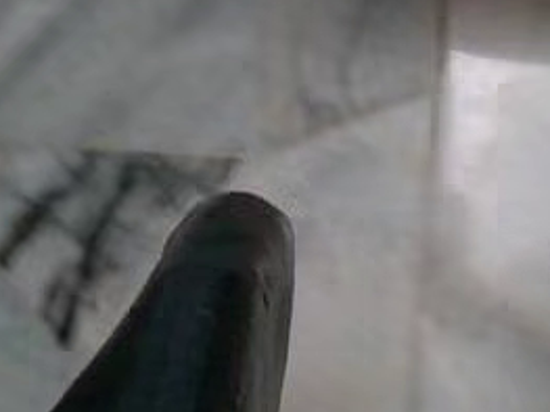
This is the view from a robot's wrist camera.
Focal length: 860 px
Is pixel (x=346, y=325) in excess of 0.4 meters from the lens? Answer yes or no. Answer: yes
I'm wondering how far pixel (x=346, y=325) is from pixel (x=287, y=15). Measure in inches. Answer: 9.5 inches
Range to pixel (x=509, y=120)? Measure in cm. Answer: 61.9 centimeters
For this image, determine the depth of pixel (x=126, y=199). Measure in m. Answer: 0.684 meters
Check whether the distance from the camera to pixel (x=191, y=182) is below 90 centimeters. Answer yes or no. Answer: yes
